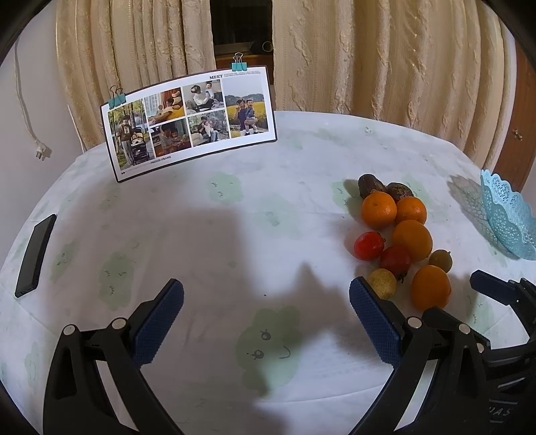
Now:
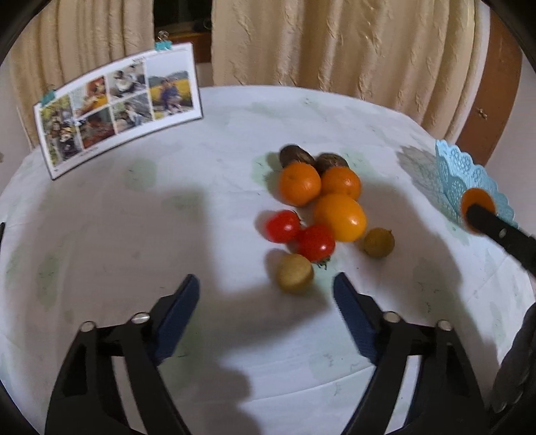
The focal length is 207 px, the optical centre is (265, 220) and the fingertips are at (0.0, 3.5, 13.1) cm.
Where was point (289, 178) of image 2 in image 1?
[373, 204]
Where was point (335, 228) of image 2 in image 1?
[410, 249]
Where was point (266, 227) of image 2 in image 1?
[354, 246]
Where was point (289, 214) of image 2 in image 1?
[376, 235]
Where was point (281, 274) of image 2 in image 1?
[374, 285]
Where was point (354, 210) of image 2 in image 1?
[424, 234]
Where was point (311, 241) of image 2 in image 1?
[394, 259]
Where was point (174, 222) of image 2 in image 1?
[269, 236]
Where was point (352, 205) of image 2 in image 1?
[422, 230]
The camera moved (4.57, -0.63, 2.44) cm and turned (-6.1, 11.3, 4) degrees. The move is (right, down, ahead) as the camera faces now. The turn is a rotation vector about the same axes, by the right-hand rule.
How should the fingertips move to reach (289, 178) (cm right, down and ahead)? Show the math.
In image 1: (373, 204)
Lens distortion: too large to triangulate
Depth by eye ≈ 17.5 cm
Right of the camera ≈ 2.1 cm
Down from the camera ≈ -3.7 cm
Offset = (right, down, depth) − fingertips = (2.1, -3.7, 17.5) − (0.0, 3.5, 13.1) = (2.1, -7.2, 4.4) cm
Is that point where the fingertips would close? no
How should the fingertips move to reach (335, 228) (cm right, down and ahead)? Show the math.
In image 1: (410, 249)
Lens distortion: too large to triangulate
Depth by eye ≈ 15.1 cm
Right of the camera ≈ 5.3 cm
Down from the camera ≈ 0.6 cm
Offset = (right, down, depth) − fingertips = (5.3, 0.6, 15.1) − (0.0, 3.5, 13.1) = (5.3, -2.9, 2.0) cm
Is that point where the fingertips would close? no
